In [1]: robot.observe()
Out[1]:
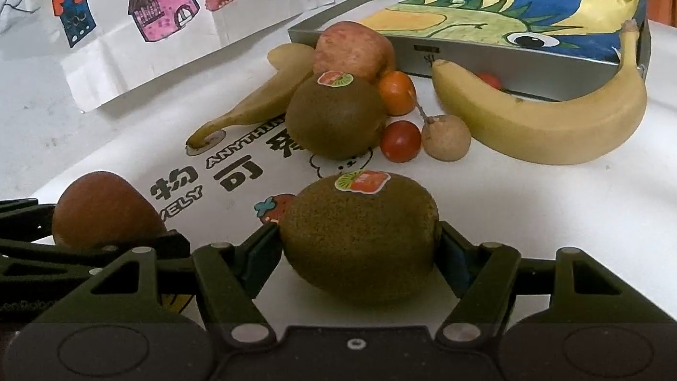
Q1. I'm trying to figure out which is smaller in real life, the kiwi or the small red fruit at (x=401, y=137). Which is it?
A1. The small red fruit

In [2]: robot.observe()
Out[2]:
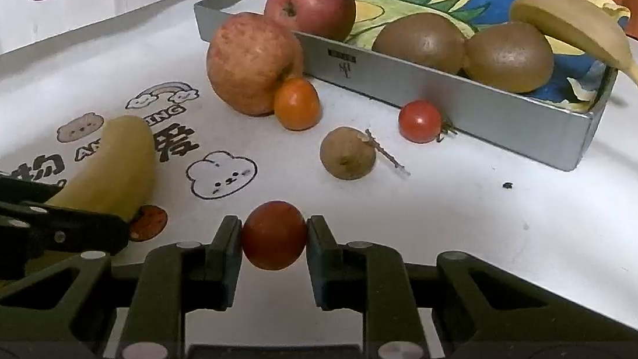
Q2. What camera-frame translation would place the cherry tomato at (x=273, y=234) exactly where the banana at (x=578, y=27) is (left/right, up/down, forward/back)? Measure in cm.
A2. Right by 18.7 cm; up by 9.2 cm; forward by 8.3 cm

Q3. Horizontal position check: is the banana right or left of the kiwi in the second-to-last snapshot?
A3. Right

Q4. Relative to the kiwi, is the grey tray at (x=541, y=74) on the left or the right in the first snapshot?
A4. Right

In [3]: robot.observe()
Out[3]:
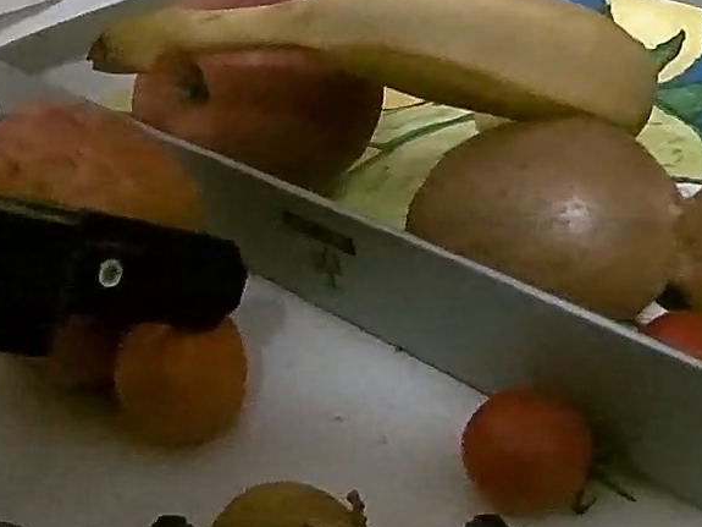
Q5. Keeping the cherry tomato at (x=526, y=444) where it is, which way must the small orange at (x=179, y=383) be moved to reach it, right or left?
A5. Right

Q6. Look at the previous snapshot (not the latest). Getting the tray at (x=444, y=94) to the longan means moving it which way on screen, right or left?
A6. Left

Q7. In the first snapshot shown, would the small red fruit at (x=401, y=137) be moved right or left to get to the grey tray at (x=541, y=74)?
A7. Right

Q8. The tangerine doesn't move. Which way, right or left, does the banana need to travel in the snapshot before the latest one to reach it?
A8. Left

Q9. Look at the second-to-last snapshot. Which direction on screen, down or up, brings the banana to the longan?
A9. Down

